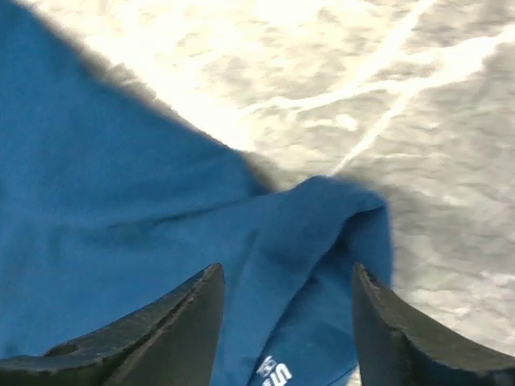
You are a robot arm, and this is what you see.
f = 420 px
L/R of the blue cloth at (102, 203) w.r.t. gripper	Left.
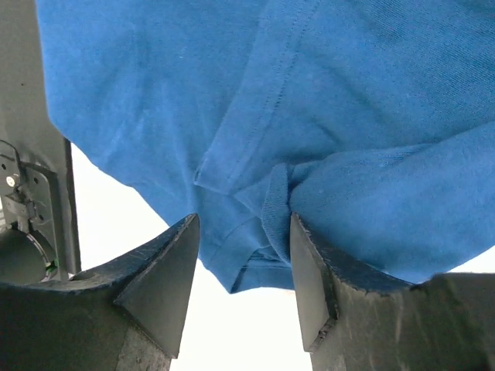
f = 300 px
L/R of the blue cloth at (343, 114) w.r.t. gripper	Right.
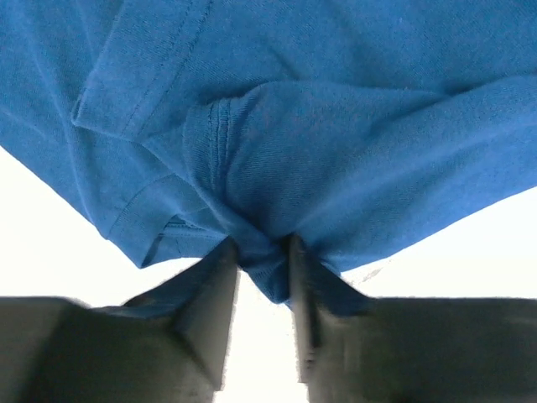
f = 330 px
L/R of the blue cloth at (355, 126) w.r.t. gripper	Right.
